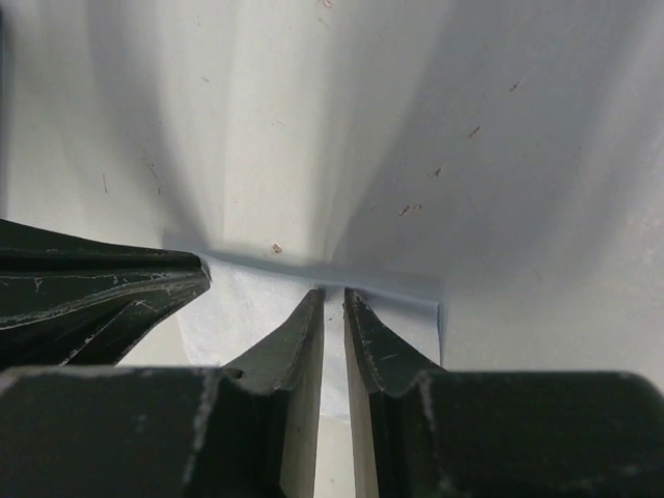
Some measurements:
The spot at pixel (397, 245) — depth? Measure in meters. Digits only. -> 0.134
The spot at pixel (282, 379) — depth? Measure in meters. Digits only. -> 0.071
The spot at pixel (33, 273) — depth? Measure in meters. Digits only. -> 0.127
The spot at pixel (483, 457) — depth? Measure in meters. Digits only. -> 0.030
The spot at pixel (155, 56) — depth? Measure in meters. Digits only. -> 0.154
